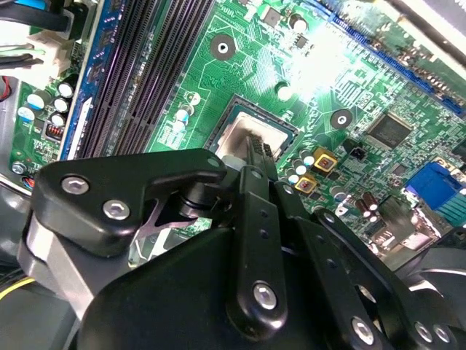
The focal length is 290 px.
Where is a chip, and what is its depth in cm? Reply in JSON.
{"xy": [389, 131], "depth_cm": 16.2}
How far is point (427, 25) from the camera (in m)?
0.069
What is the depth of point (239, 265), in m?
0.069
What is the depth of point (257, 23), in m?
0.131
